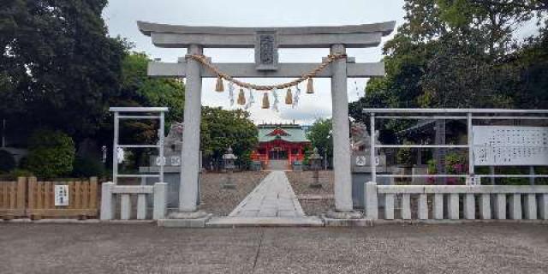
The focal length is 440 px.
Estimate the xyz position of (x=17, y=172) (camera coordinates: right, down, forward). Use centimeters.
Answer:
(-1016, 141, 1744)

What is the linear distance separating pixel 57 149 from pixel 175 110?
13713 millimetres

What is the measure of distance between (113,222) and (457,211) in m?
7.46

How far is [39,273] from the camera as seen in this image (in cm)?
553

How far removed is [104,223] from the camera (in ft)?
31.1

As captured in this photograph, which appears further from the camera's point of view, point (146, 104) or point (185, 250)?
point (146, 104)

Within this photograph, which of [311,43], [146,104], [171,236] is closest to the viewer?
[171,236]

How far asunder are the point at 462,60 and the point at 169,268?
1134 cm

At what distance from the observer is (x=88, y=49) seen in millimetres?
19750

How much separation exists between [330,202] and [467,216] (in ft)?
19.0

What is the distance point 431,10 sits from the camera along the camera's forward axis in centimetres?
2141

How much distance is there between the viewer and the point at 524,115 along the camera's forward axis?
10.4 meters

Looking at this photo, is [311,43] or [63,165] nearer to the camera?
[311,43]

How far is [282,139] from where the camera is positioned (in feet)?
190

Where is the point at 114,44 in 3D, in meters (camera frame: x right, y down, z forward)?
(-7.68, -4.43, 21.19)

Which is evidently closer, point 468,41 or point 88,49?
point 468,41

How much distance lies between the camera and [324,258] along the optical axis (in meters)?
6.27

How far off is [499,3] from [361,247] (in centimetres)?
925

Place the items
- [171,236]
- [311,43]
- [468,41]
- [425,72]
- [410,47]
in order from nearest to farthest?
[171,236] < [311,43] < [468,41] < [425,72] < [410,47]

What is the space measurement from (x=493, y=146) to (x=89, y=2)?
18.7 m

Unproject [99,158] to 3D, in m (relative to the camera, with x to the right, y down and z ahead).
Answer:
(-11.75, 1.47, 29.69)

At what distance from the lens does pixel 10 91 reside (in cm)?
1689

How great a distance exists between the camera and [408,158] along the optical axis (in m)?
26.0
